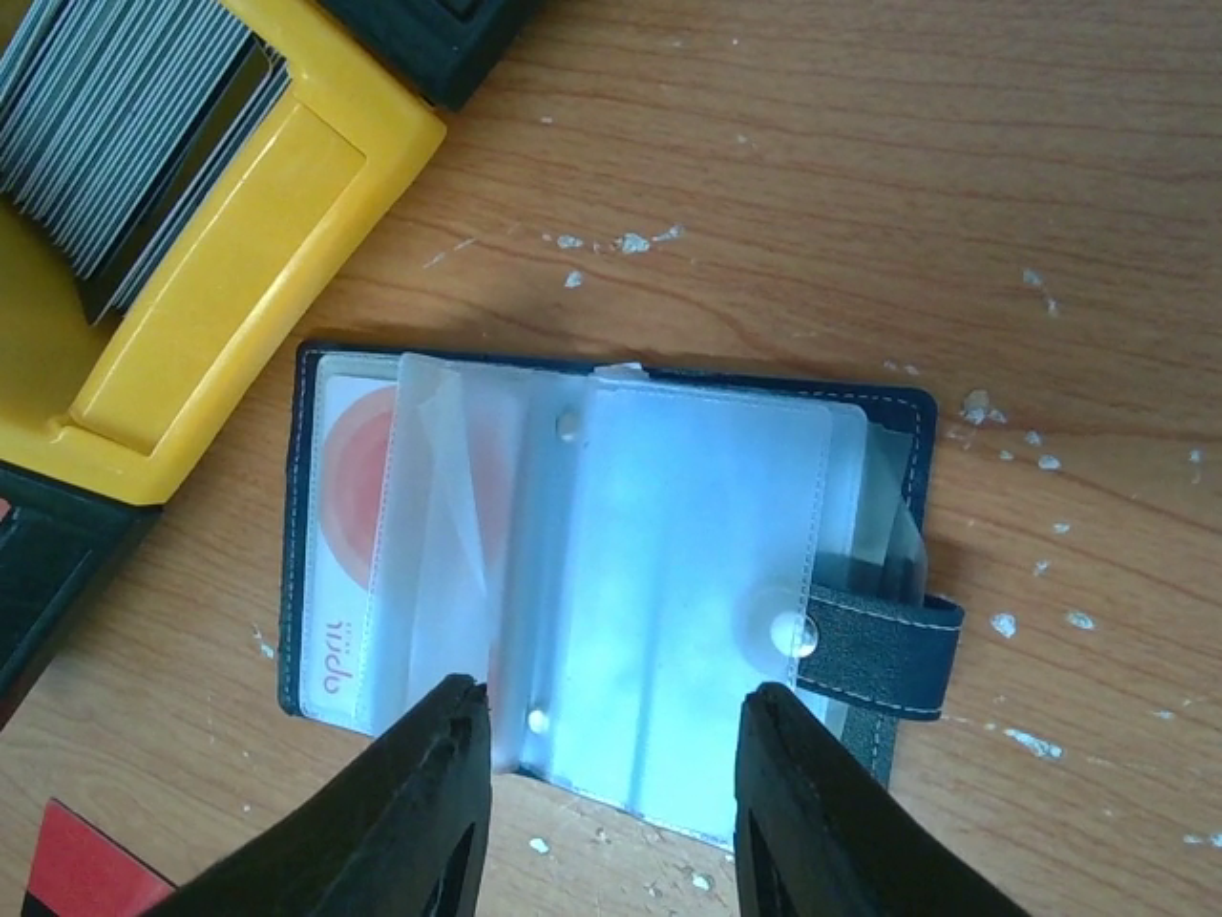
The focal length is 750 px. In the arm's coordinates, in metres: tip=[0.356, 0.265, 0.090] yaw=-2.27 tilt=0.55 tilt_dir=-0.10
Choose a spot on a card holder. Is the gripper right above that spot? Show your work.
Card holder: at (697, 535)
Spot straight below the gripper: (724, 601)
Offset right in the picture ≈ -0.006 m
Offset up in the picture ≈ 0.013 m
Picture right, in the arm's axes = (cos(yaw), sin(yaw)) = (cos(-2.27), sin(-2.27)) = (-0.644, -0.765)
Picture up, in the arm's axes = (-sin(yaw), cos(yaw)) = (0.765, -0.644)
Move = offset right × picture right + offset up × picture up = -0.006 × (-0.644, -0.765) + 0.013 × (0.765, -0.644) = (0.014, -0.004) m
Target = tip + move = (0.356, 0.265) + (0.014, -0.004) = (0.370, 0.261) m
Length of the move = √(0.014² + (-0.004)²) = 0.015 m
Lined up (within 0.02 m)? 0.015 < 0.02, so yes
